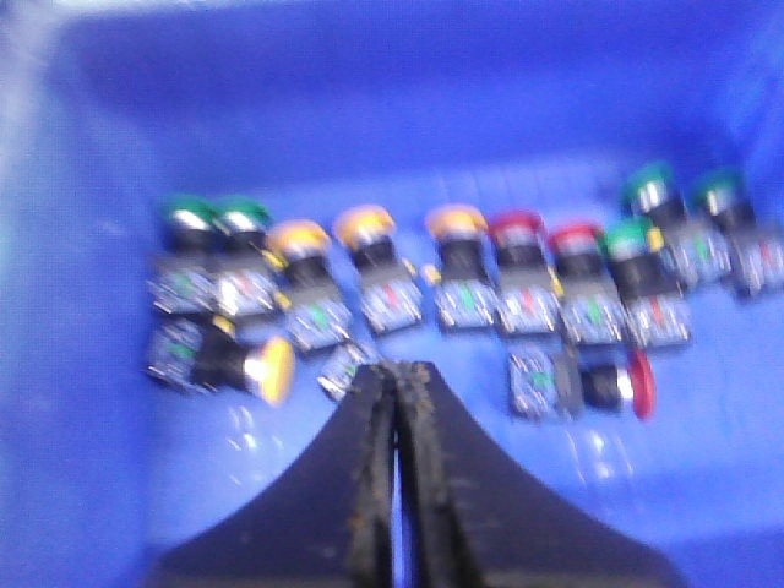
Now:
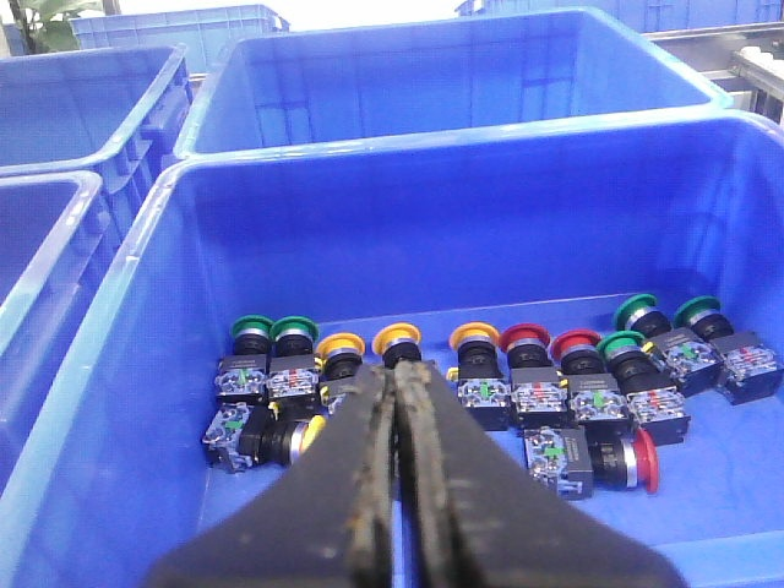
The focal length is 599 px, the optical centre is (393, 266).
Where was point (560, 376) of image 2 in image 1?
[554, 280]
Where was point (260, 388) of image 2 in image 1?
[209, 303]
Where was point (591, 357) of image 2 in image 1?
[591, 255]
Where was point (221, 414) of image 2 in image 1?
[166, 336]
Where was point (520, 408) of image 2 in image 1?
[509, 328]
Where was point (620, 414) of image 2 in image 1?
[619, 335]
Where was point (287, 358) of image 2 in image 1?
[235, 257]
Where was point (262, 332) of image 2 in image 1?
[202, 224]
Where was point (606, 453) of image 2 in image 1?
[599, 378]
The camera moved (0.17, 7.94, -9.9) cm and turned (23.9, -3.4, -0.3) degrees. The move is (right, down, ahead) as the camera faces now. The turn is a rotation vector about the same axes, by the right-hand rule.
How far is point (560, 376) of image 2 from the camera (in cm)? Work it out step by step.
Same point in image 1: (554, 280)
Lens distortion: small
With the camera's turn undone = (554, 280) rotated by (-23.9, 3.4, 0.3) degrees = (612, 553)
Parallax in y = 553 - 376 = 177 px
Pixels from centre = 553 - 266 = 287 px
Depth = (focal length * move down - pixels from centre * move ahead) / parallax = (599 * 7.94 - 287 * (-9.9)) / 177 = (4756.06 - (-2841.3)) / 177 = 7597.36 / 177 = 42.9 cm
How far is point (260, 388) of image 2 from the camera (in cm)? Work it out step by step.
Same point in image 1: (209, 303)
Lens distortion: small
With the camera's turn undone = (209, 303) rotated by (-23.9, 3.4, 0.3) degrees = (227, 573)
Parallax in y = 573 - 388 = 185 px
Pixels from centre = 573 - 266 = 307 px
Depth = (focal length * move down - pixels from centre * move ahead) / parallax = (599 * 7.94 - 307 * (-9.9)) / 185 = (4756.06 - (-3039.3)) / 185 = 7795.36 / 185 = 42.1 cm
